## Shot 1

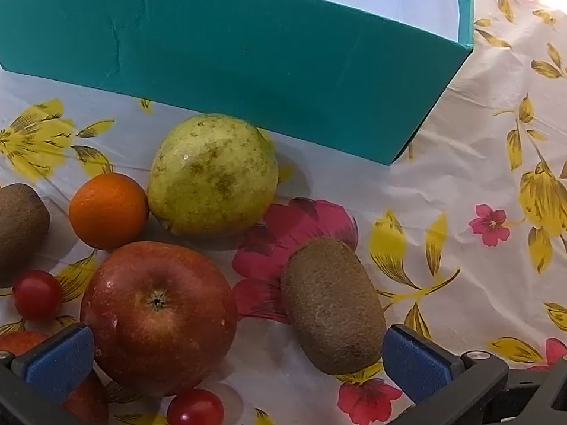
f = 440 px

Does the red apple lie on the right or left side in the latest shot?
left
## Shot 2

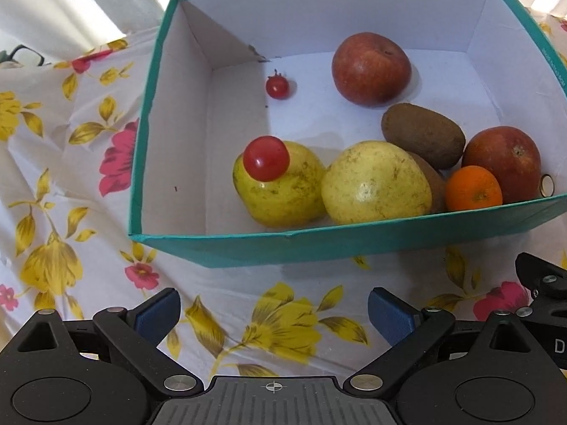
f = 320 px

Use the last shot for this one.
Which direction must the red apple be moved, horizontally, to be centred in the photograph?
left
